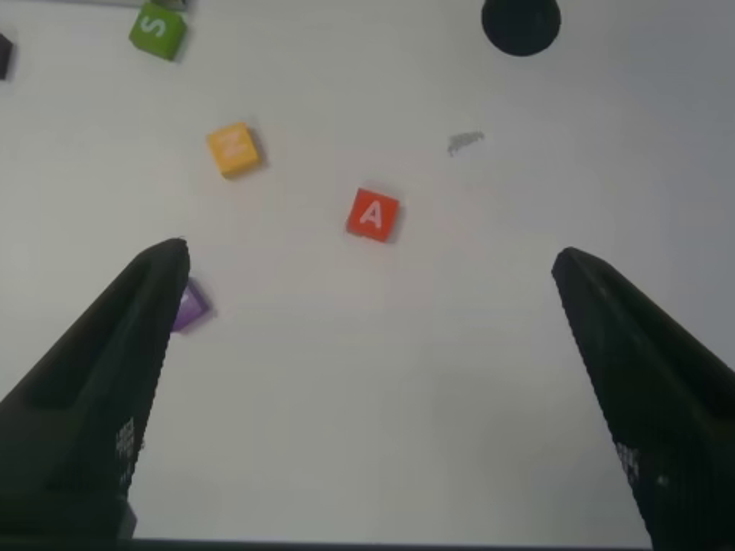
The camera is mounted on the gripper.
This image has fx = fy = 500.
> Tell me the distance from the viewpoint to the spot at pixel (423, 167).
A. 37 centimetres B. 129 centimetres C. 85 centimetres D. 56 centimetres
A
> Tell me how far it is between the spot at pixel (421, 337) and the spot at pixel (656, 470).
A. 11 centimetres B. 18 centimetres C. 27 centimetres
C
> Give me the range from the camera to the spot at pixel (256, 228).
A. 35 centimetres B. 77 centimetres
A
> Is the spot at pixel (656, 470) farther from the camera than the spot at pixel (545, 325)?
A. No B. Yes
A
